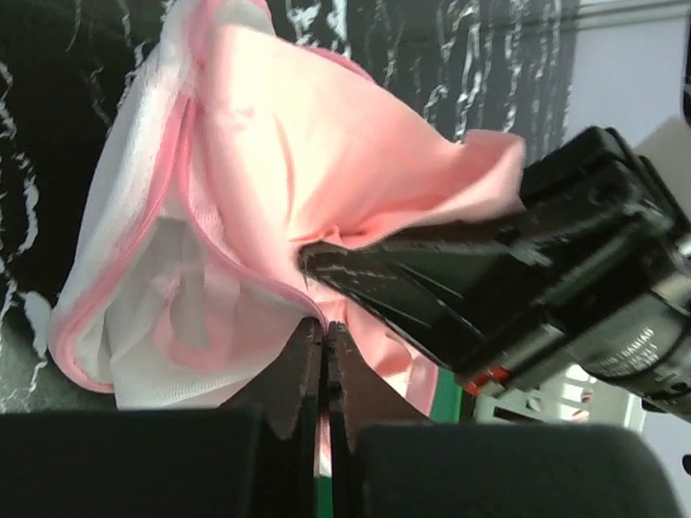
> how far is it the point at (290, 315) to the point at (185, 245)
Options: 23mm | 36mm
36mm
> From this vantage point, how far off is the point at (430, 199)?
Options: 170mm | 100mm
170mm
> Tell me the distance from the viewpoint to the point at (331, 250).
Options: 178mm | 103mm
178mm
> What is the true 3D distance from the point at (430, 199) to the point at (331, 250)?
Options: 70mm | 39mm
39mm
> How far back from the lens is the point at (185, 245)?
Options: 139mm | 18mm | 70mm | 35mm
139mm
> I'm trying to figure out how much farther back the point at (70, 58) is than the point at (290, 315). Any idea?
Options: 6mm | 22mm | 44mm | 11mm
44mm
